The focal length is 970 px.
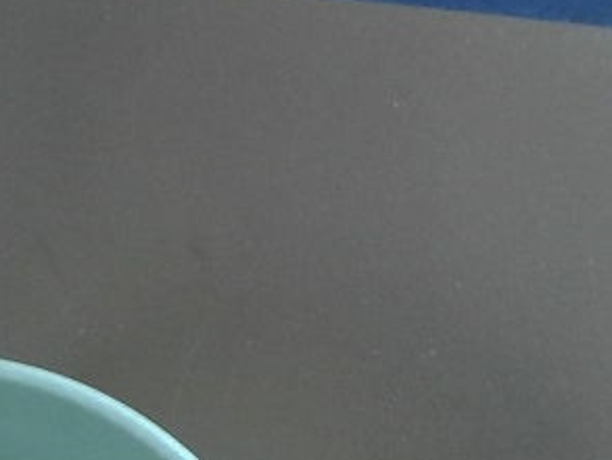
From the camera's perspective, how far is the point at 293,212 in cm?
21.1

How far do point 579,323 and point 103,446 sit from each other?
101mm

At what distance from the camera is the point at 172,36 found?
220mm

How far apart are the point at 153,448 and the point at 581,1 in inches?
5.32

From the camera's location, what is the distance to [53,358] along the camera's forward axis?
20.5 cm

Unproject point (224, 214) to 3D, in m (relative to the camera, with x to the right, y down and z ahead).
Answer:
(-0.018, -0.003, 0.211)

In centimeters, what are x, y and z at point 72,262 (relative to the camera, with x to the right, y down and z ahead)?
(-5.1, 0.7, 20.9)

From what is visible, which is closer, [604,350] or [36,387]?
[36,387]

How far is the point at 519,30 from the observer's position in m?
0.22

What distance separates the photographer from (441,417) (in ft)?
0.66

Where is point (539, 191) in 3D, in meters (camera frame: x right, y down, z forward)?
(0.050, -0.008, 0.211)

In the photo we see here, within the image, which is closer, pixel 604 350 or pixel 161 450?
pixel 161 450

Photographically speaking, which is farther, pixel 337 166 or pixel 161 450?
pixel 337 166

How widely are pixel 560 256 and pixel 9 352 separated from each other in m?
0.12

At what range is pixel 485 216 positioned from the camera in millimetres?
210

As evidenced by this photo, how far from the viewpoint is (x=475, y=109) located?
21.5cm

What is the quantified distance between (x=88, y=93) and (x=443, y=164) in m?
0.08

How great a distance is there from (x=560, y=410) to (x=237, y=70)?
0.10 metres

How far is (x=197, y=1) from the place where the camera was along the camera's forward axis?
0.729ft

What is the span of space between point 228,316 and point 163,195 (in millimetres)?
31

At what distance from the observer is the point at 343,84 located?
21.7 centimetres
